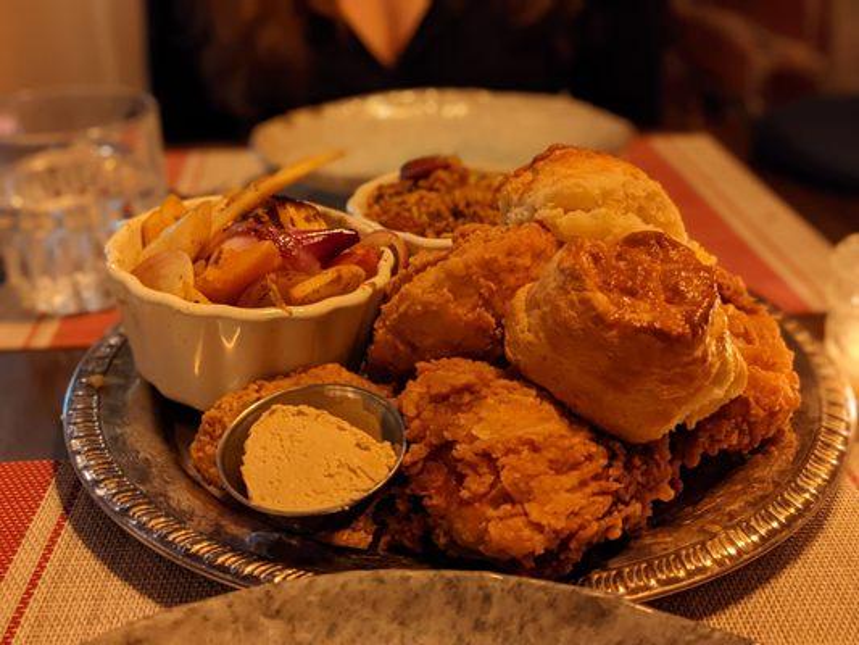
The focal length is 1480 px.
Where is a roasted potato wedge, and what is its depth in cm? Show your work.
Pixel: (266, 189)
Edge pixels: (213, 220), (340, 150)
Size in the image = sqrt((340 - 213)^2 + (220 - 150)^2) = 145 px
Real size ≈ 6.4 cm
Depth = focal length * real size / size in the image = 1480 * 6.4 / 145 = 65.3 cm
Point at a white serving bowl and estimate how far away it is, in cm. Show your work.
Pixel: (234, 332)
Edge pixels: (124, 326), (369, 326)
Size in the image = 369 - 124 = 245 px
Real size ≈ 10.1 cm
Depth = focal length * real size / size in the image = 1480 * 10.1 / 245 = 61.0 cm
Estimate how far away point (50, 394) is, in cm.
68.2
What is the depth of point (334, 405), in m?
0.580
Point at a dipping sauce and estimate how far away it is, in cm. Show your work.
Pixel: (310, 460)
Edge pixels: (244, 458), (395, 461)
Size in the image = sqrt((395 - 244)^2 + (461 - 458)^2) = 151 px
Real size ≈ 5.7 cm
Depth = focal length * real size / size in the image = 1480 * 5.7 / 151 = 55.9 cm
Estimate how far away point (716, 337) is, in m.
0.535
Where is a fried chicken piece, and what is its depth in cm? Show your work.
Pixel: (519, 471)
Edge pixels: (406, 423), (642, 523)
Size in the image = sqrt((642 - 406)^2 + (523 - 423)^2) = 256 px
Real size ≈ 9.2 cm
Depth = focal length * real size / size in the image = 1480 * 9.2 / 256 = 53.2 cm
